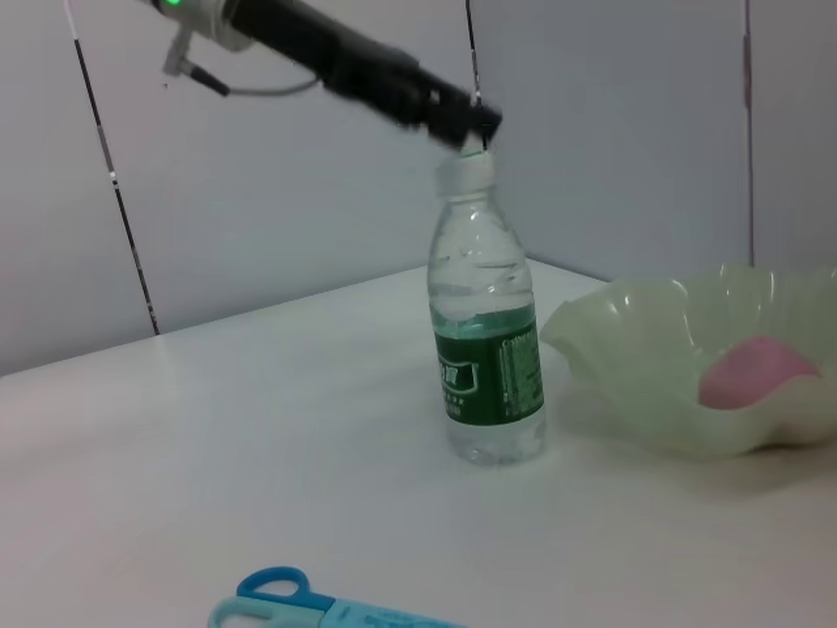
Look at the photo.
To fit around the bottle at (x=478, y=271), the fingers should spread 5.8 centimeters.
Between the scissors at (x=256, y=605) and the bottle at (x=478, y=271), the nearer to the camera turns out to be the scissors.
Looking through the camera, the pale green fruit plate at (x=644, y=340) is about 55.5 centimeters away.
